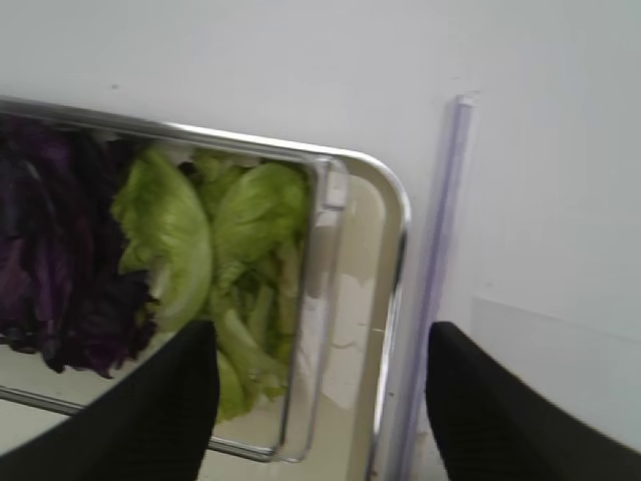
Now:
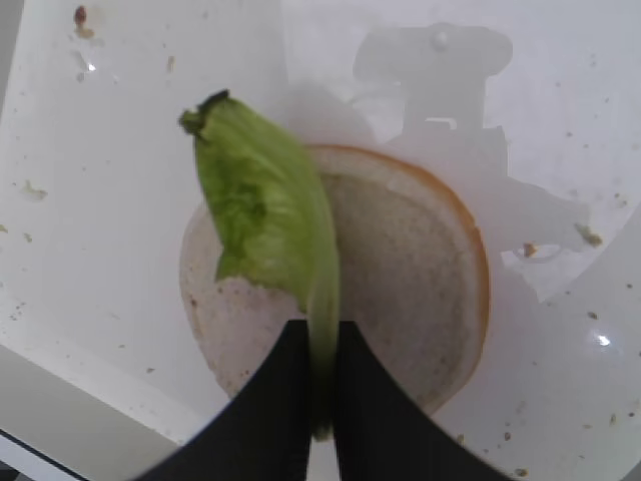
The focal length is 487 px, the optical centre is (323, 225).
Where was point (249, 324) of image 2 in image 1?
out of view
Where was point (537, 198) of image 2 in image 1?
out of view
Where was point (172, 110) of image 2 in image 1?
out of view
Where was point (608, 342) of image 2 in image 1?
out of view
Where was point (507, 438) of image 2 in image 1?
out of view
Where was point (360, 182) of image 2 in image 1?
out of view
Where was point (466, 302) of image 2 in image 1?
out of view
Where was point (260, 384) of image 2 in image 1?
on the gripper
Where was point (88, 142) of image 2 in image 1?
out of view
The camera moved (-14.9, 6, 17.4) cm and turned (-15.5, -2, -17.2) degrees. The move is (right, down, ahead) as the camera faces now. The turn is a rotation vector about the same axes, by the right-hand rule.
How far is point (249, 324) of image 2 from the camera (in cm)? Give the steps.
Same point in image 1: out of view, so can't triangulate
Depth ~ 15.2 cm
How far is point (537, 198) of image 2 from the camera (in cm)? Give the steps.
Same point in image 1: out of view, so can't triangulate
Depth ~ 13.4 cm
